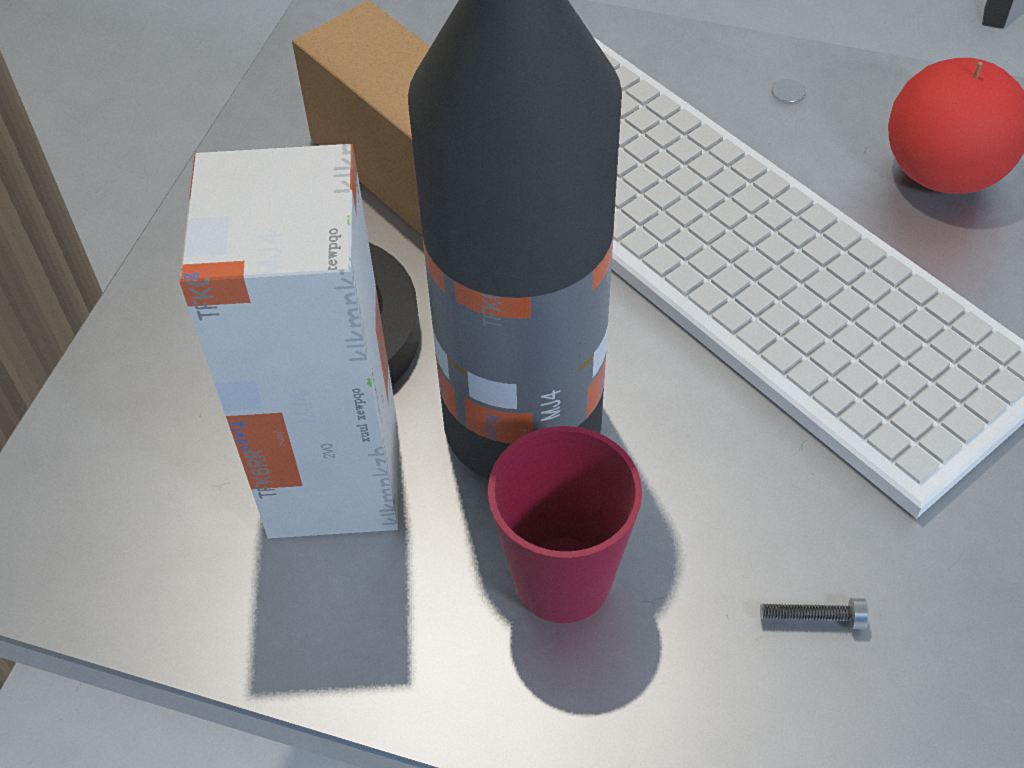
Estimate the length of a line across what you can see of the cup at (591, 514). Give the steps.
Real span ≈ 6.6 cm
Opposite edges: (501, 542), (641, 499)
Span in the image = sqrt((641 - 501)^2 + (542 - 499)^2) = 146 px
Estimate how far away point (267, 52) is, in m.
0.91
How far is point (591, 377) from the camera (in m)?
0.64
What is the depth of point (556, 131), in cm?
50.2
